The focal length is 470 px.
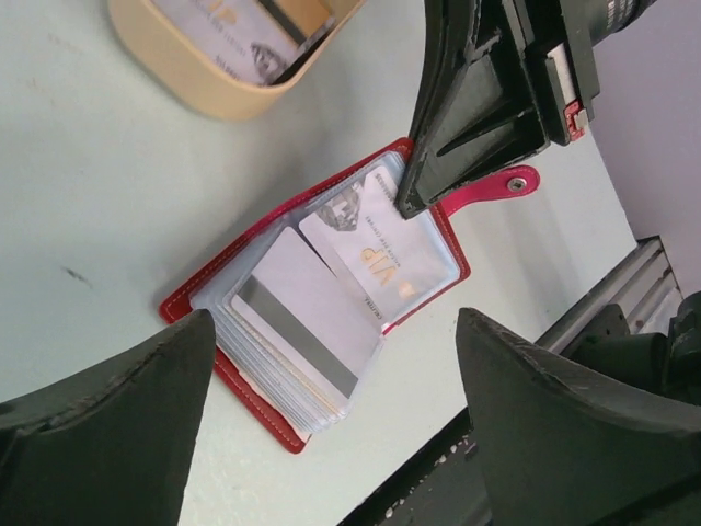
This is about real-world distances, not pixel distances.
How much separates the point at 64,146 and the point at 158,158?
0.138 ft

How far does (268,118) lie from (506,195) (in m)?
0.15

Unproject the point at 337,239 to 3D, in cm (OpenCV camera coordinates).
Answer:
(-0.7, -1.2, 25.0)

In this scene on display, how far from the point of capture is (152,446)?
9.9 cm

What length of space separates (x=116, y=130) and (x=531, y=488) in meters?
0.23

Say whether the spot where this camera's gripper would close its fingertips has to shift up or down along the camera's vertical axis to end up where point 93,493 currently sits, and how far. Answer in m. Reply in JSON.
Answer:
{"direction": "down", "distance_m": 0.020}

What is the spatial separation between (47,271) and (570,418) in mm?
202

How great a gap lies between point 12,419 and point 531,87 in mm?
226

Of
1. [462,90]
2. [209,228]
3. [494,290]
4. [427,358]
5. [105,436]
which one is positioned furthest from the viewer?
[494,290]

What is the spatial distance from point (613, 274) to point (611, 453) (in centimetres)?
54.1

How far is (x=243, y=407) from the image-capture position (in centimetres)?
23.3

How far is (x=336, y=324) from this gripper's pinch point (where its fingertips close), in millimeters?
103

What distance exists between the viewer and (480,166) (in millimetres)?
246

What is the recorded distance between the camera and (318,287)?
246mm

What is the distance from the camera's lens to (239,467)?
0.734 ft

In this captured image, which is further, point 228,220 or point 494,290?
point 494,290

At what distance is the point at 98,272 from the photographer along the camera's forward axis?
20.6cm

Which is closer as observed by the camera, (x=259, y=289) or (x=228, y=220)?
(x=259, y=289)

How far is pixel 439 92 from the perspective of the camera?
0.732 ft

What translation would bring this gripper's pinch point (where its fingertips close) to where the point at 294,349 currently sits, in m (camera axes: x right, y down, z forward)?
(-0.023, 0.024, 0.081)

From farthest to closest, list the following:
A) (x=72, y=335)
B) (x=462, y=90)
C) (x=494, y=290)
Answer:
(x=494, y=290) > (x=462, y=90) > (x=72, y=335)

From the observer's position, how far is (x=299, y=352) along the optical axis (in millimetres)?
231

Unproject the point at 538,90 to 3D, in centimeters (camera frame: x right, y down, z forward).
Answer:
(8.6, -7.9, 21.8)

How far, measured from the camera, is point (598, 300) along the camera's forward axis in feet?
1.62

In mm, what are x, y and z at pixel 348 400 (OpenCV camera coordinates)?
(-1, 72, 245)

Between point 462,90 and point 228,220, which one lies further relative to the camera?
point 228,220

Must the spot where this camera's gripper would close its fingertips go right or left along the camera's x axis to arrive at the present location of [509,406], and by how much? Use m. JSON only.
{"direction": "right", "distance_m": 0.041}
